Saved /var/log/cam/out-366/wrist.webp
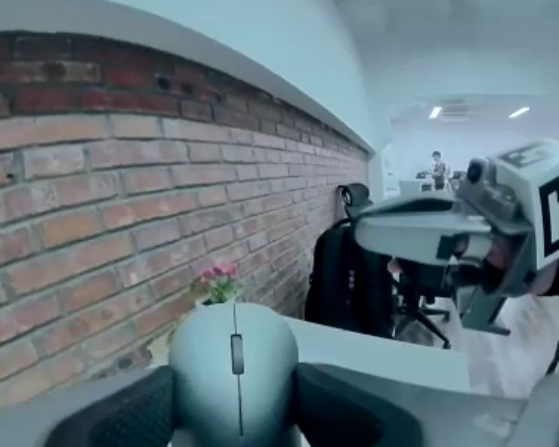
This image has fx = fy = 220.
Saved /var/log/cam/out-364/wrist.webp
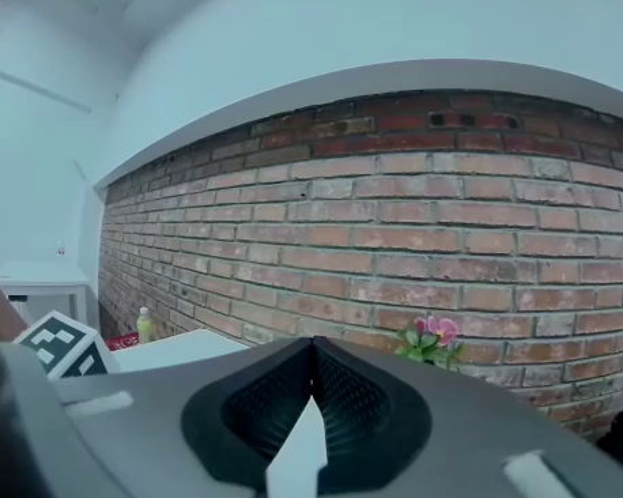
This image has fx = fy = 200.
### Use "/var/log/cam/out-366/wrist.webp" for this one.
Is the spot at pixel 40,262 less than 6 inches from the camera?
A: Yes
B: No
B

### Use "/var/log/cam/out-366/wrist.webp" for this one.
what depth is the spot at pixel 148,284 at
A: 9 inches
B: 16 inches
B

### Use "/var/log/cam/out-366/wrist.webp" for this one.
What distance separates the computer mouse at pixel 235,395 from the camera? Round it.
3 inches

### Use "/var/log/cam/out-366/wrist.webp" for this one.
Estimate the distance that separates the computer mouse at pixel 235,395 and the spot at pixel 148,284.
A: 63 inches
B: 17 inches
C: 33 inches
B

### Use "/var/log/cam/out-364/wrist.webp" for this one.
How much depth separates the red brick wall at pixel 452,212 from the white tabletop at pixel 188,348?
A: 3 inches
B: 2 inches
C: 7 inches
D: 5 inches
D

